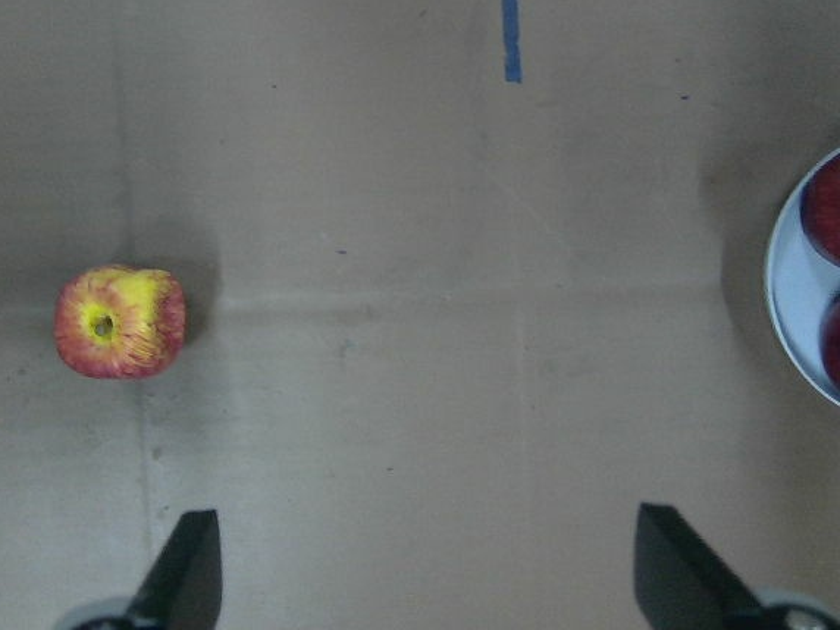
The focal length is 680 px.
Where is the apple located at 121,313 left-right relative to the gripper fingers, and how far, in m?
0.149 meters to the left
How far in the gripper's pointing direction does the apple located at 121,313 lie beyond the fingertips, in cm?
~20.7 centimeters
